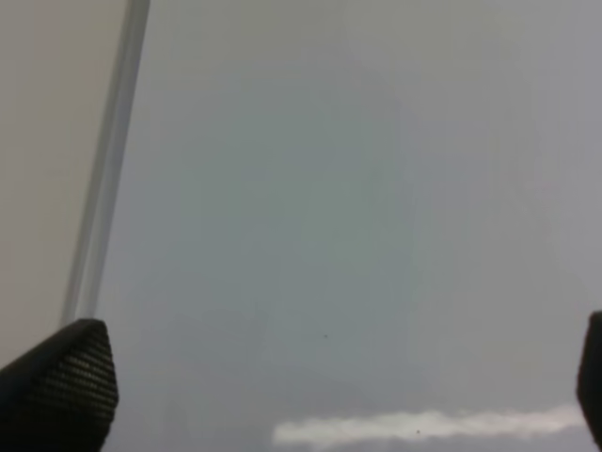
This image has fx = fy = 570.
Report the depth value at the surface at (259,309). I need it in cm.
37.6 cm
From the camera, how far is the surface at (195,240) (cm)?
41.0 cm
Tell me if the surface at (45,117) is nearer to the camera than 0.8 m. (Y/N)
Y
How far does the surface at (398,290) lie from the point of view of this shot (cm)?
37.9 cm
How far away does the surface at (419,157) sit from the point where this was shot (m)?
0.427 m
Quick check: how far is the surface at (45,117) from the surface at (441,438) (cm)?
38.3 cm
